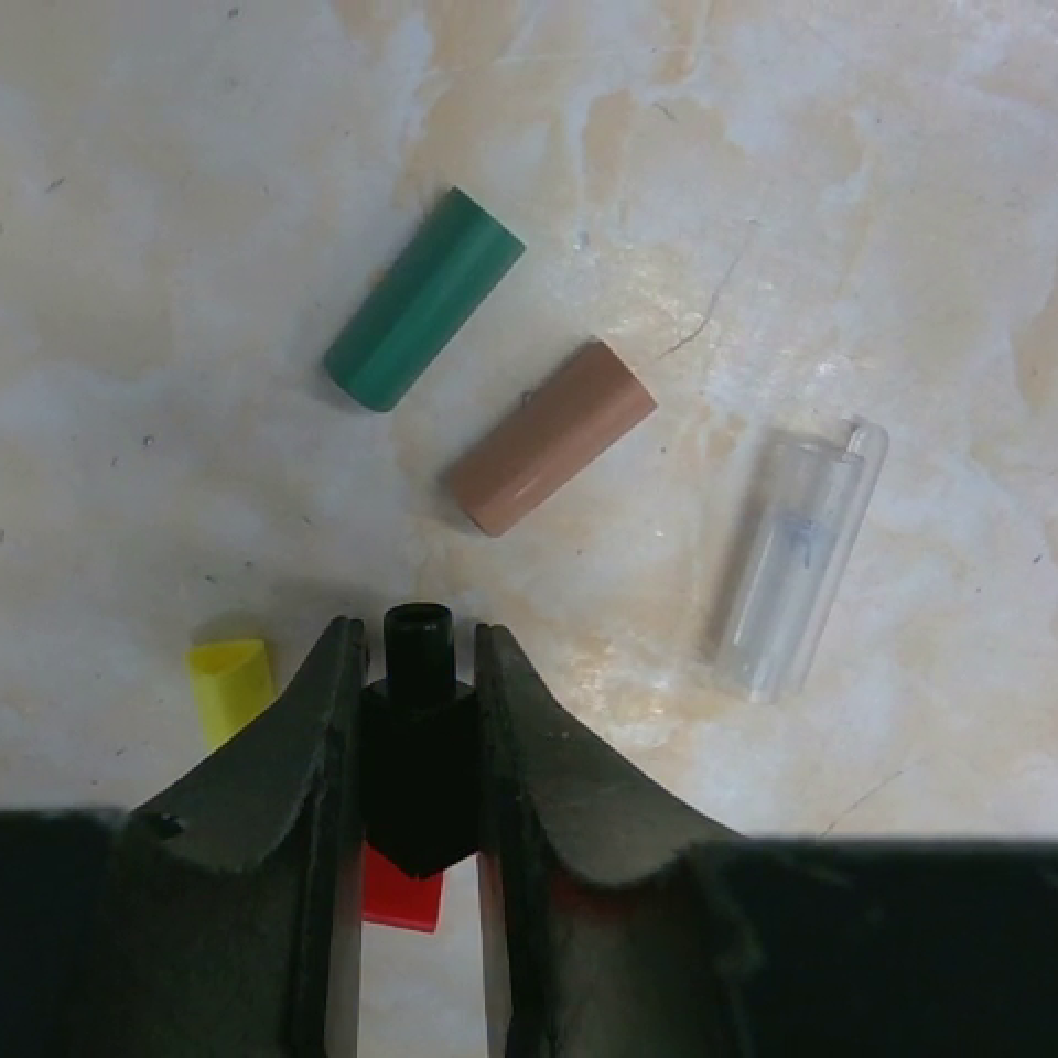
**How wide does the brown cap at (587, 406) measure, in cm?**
About 1.3 centimeters, judging by the image.

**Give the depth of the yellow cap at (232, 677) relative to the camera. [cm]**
About 14.8 centimeters from the camera.

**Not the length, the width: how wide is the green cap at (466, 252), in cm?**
Approximately 1.3 centimeters.

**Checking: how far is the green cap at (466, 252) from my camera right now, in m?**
Roughly 0.124 meters.

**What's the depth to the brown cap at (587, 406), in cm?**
Close to 13.4 centimeters.

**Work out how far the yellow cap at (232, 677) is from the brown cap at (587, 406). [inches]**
About 2.7 inches apart.

